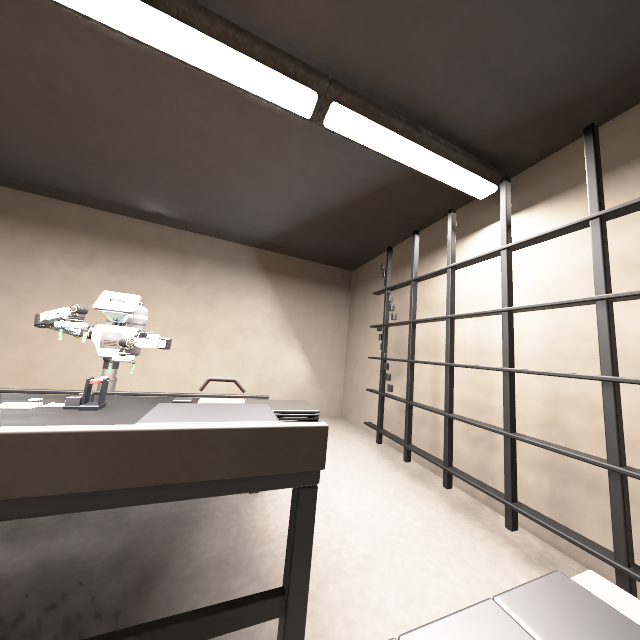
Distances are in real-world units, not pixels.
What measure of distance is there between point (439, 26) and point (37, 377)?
5.689 meters

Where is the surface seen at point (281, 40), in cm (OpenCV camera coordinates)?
(-24.6, -178.5, 150.3)

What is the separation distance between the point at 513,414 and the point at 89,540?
287.4cm

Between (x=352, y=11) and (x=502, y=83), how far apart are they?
1110mm

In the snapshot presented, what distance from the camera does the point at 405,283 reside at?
9.466ft

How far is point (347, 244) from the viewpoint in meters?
4.157

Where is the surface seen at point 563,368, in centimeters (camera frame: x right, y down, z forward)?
(189.4, 37.7, 183.0)

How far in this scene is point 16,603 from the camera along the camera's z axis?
107.2 centimetres

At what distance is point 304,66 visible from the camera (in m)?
1.515

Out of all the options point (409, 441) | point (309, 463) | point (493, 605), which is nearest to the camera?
point (493, 605)

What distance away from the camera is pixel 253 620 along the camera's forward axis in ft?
2.896

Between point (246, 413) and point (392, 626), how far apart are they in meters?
1.244

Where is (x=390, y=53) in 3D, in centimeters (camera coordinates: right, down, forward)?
(45.4, -171.6, 151.5)

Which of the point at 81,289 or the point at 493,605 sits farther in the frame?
the point at 81,289

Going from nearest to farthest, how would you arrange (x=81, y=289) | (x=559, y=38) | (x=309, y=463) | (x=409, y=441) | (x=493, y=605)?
(x=493, y=605)
(x=309, y=463)
(x=559, y=38)
(x=409, y=441)
(x=81, y=289)

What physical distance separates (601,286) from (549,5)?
1538 mm

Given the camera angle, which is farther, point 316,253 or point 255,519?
point 316,253

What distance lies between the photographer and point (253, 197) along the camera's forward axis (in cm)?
310.4

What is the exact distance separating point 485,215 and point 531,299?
3.613 feet

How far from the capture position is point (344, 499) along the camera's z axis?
2.085 metres

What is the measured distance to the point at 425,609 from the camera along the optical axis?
1217mm

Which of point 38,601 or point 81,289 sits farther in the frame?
point 81,289

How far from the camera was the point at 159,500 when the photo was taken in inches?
31.10
